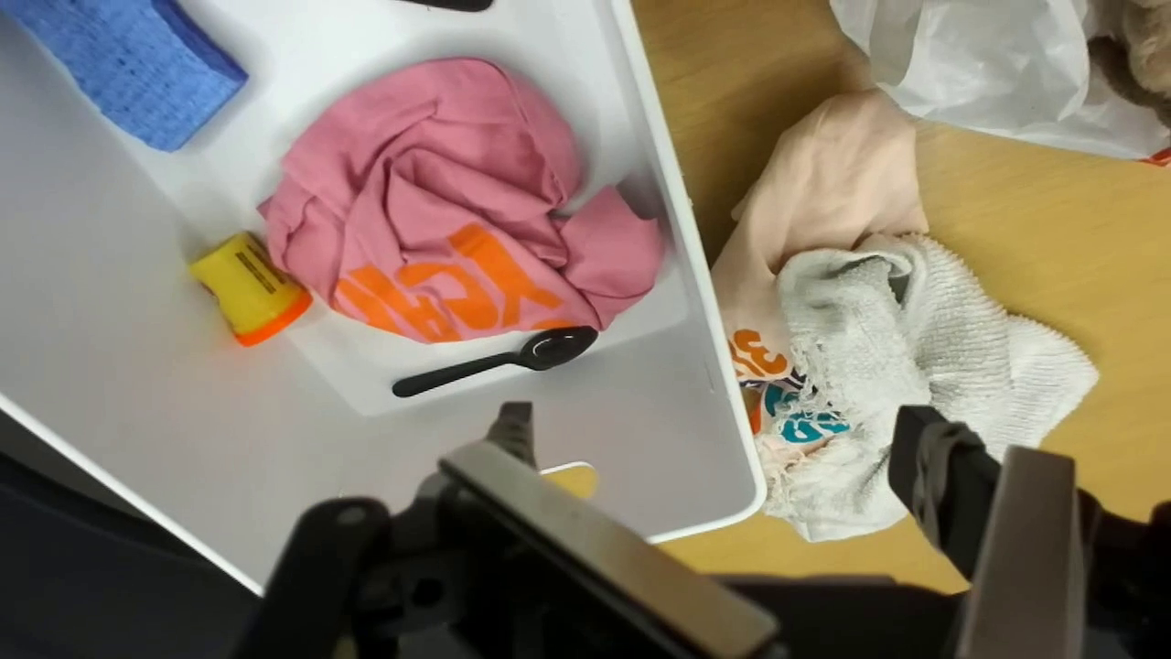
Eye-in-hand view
Operator: In relation to the white towel at (904, 337), is the yellow container at (266, 300) right or left in the image?
Robot: left
Operator: hey, in this photo is the blue sponge on the left or right side of the white towel at (904, 337)?
Robot: left
Operator: In the displayed image, does the yellow container at (266, 300) lie down or up relative to the blue sponge?
Robot: down
